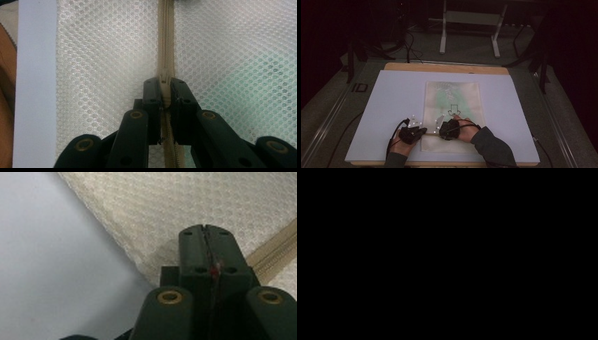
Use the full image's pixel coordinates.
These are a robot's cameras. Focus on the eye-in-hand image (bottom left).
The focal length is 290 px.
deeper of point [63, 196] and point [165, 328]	point [63, 196]
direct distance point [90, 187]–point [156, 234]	0.035 metres
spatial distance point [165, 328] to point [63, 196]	0.087 metres
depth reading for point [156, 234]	0.118 metres
